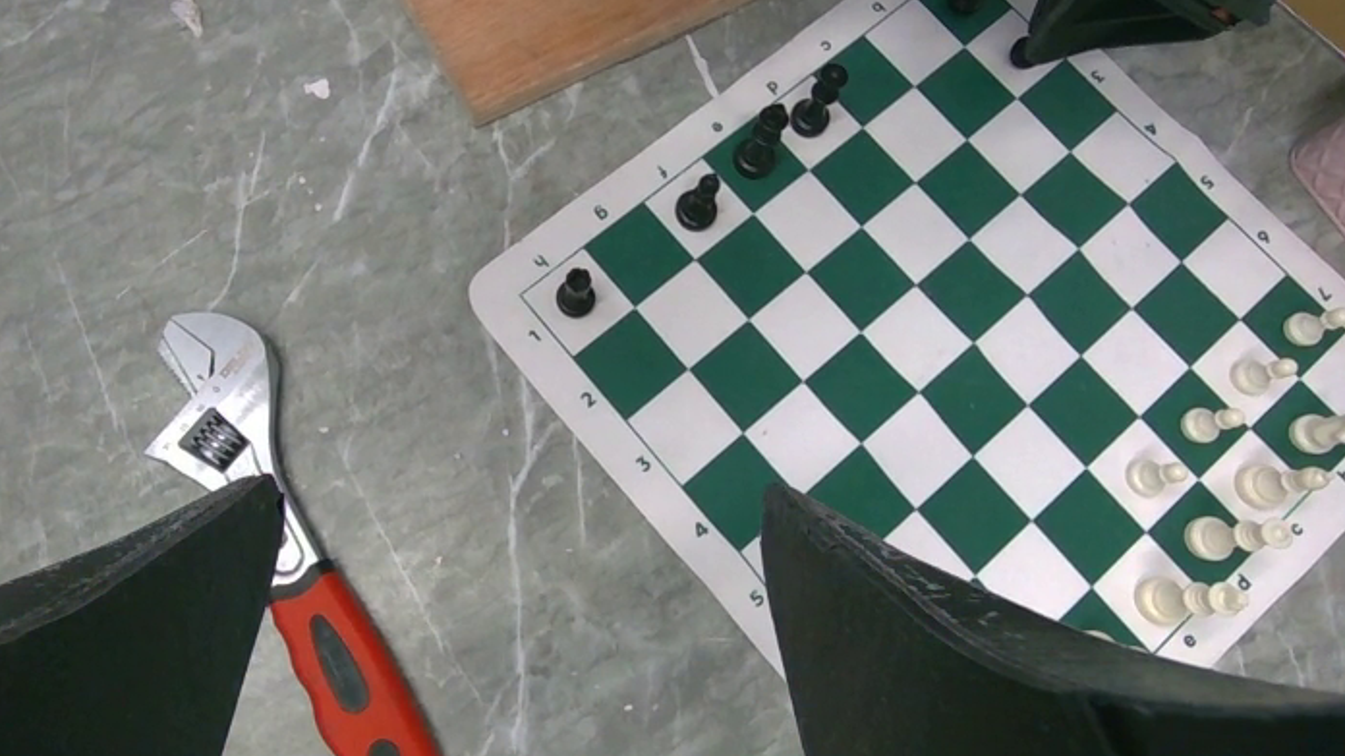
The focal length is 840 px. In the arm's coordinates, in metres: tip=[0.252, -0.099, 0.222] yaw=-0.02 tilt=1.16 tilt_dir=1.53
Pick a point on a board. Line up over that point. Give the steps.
Board: at (961, 302)
Spot straight below the gripper: (512, 579)
Error right in the picture ~ 0.205 m
Error up in the picture ~ 0.127 m
Picture right, in the arm's axes = (cos(yaw), sin(yaw)) = (cos(-0.02), sin(-0.02)) = (1.000, -0.020)
Picture up, in the arm's axes = (-sin(yaw), cos(yaw)) = (0.020, 1.000)
Move = error right * picture right + error up * picture up = 0.205 * (1.000, -0.020) + 0.127 * (0.020, 1.000) = (0.208, 0.123) m
New position = tip + move = (0.252, -0.099) + (0.208, 0.123) = (0.460, 0.024) m
Distance to move = sqrt(0.208**2 + 0.123**2) = 0.242 m
Lined up already (within 0.02 m)? 0.242 >= 0.02, so no
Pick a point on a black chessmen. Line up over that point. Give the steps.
Black chessmen: at (694, 209)
Spot straight below the gripper: (512, 579)
Error right in the picture ~ 0.080 m
Error up in the picture ~ 0.166 m
Picture right, in the arm's axes = (cos(yaw), sin(yaw)) = (cos(-0.02), sin(-0.02)) = (1.000, -0.020)
Picture up, in the arm's axes = (-sin(yaw), cos(yaw)) = (0.020, 1.000)
Move = error right * picture right + error up * picture up = 0.080 * (1.000, -0.020) + 0.166 * (0.020, 1.000) = (0.083, 0.164) m
New position = tip + move = (0.252, -0.099) + (0.083, 0.164) = (0.335, 0.065) m
Distance to move = sqrt(0.083**2 + 0.164**2) = 0.184 m
Lined up already (within 0.02 m)? 0.184 >= 0.02, so no
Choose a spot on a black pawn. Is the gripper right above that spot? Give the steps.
Black pawn: at (808, 118)
Spot straight below the gripper: (512, 579)
Error right in the picture ~ 0.136 m
Error up in the picture ~ 0.215 m
Picture right, in the arm's axes = (cos(yaw), sin(yaw)) = (cos(-0.02), sin(-0.02)) = (1.000, -0.020)
Picture up, in the arm's axes = (-sin(yaw), cos(yaw)) = (0.020, 1.000)
Move = error right * picture right + error up * picture up = 0.136 * (1.000, -0.020) + 0.215 * (0.020, 1.000) = (0.140, 0.212) m
New position = tip + move = (0.252, -0.099) + (0.140, 0.212) = (0.392, 0.113) m
Distance to move = sqrt(0.140**2 + 0.212**2) = 0.254 m
Lined up (within 0.02 m)? 0.254 >= 0.02, so no
